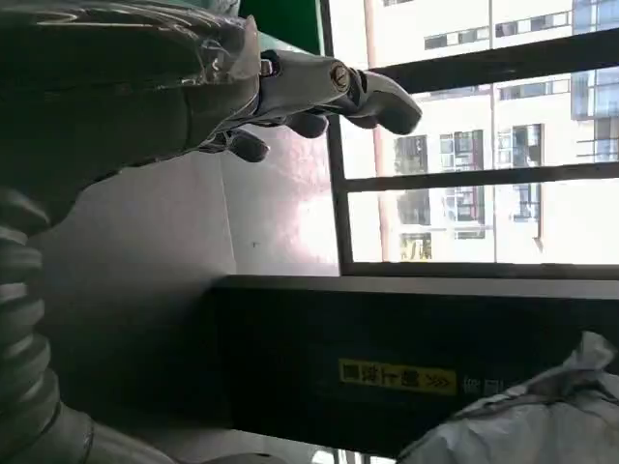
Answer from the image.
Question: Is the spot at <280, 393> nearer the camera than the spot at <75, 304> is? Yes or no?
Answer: no

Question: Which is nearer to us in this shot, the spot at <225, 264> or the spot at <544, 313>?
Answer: the spot at <544, 313>

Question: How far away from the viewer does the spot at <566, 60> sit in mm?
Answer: around 1753 millimeters

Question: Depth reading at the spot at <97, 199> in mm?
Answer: around 249 millimeters

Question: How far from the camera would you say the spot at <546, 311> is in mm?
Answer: around 250 millimeters

